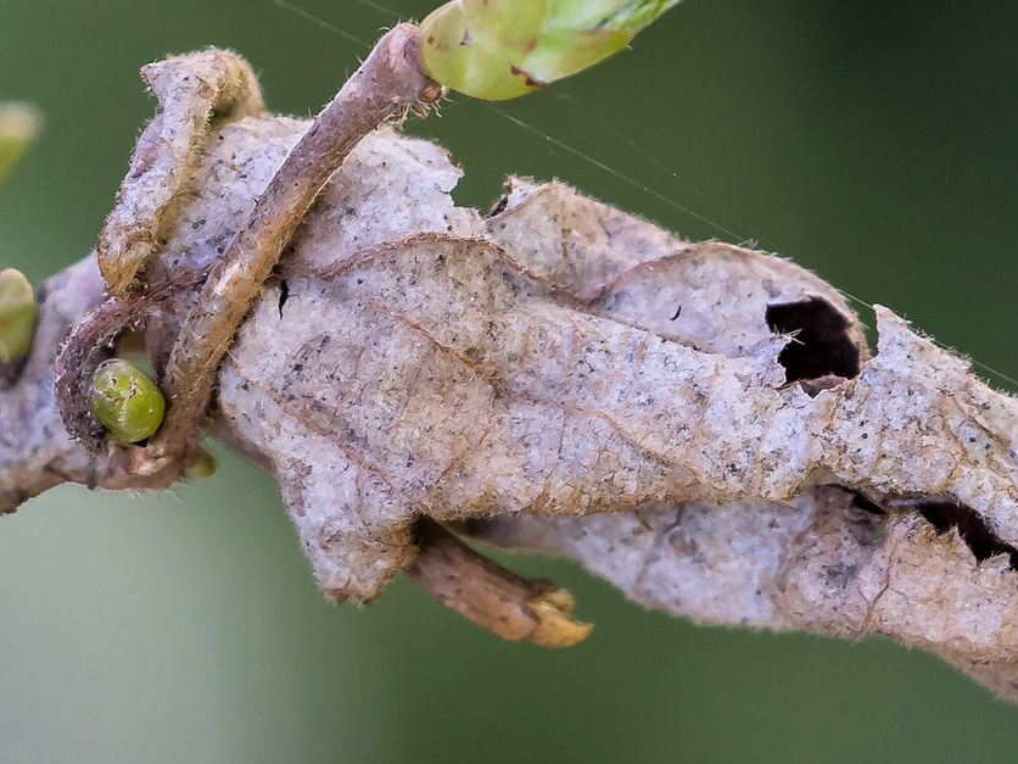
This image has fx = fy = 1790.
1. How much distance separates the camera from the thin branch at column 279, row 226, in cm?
Looks like 6.5 cm.
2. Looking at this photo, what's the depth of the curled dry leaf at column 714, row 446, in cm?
Maybe 6.6 cm.
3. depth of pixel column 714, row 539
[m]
About 0.071 m from the camera.
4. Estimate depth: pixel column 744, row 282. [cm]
7.0 cm from the camera.
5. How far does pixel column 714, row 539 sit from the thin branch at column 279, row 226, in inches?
approx 0.8 in
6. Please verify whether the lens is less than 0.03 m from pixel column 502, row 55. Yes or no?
no
